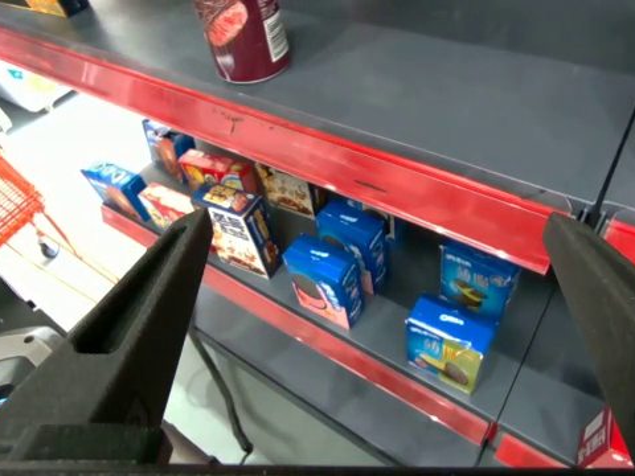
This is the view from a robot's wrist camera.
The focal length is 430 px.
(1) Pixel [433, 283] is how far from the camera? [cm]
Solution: 68.1 cm
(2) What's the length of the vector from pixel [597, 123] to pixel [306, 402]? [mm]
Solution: 911 mm
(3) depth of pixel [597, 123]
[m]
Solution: 0.271 m
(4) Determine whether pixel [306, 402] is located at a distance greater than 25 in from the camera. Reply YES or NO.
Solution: YES
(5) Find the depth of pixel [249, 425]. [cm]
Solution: 125.1 cm
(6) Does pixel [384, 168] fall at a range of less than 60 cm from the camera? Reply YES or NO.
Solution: YES
